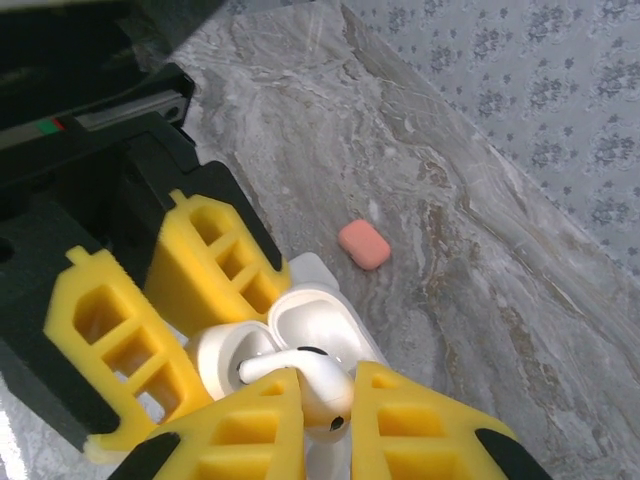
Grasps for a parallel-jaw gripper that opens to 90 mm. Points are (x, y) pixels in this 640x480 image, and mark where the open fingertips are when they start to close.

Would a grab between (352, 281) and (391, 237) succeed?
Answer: Yes

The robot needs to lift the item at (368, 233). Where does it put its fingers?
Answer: [[338, 265], [385, 233]]

